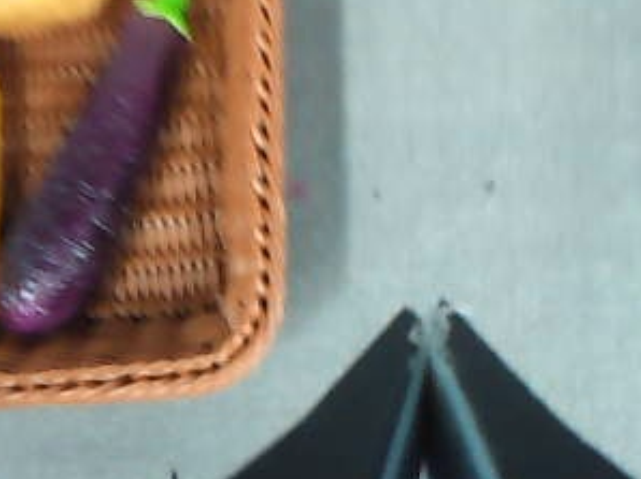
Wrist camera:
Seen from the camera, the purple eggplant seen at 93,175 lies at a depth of 42 cm.
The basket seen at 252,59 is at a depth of 41 cm.
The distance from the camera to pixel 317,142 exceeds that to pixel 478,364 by 36 cm.
